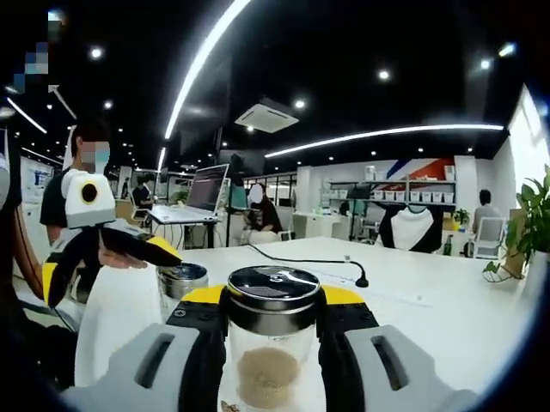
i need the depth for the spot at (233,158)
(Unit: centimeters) Looks like 202.1 cm.
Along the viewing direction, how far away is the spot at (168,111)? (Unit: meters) Its depth is about 3.047 m.
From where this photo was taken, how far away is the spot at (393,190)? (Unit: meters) It's about 4.197 m away.
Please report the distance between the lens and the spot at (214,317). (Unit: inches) It's 2.6 in away.
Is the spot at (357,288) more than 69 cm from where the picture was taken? no
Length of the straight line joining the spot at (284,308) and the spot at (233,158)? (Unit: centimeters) They're about 208.4 cm apart.
